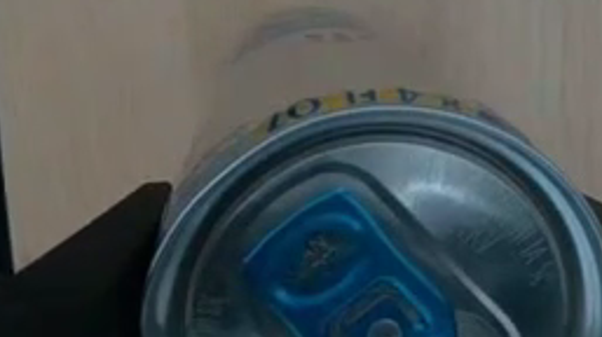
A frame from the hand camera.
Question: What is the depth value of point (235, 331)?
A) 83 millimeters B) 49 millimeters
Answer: A) 83 millimeters

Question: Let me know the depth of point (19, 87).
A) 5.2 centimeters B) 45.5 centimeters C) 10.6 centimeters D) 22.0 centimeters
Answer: D) 22.0 centimeters

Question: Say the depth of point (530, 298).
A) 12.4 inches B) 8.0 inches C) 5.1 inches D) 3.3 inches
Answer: D) 3.3 inches

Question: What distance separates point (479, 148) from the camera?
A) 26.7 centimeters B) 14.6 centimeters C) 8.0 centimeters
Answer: C) 8.0 centimeters

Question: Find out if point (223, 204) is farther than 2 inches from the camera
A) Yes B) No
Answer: A) Yes

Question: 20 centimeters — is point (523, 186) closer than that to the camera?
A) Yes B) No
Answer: A) Yes

